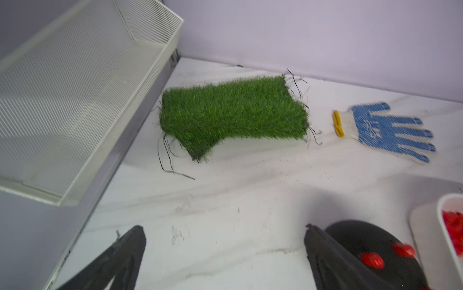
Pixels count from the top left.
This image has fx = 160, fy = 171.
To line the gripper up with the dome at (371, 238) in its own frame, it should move 180mm right and 104mm down.
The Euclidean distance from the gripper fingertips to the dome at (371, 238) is 219mm.
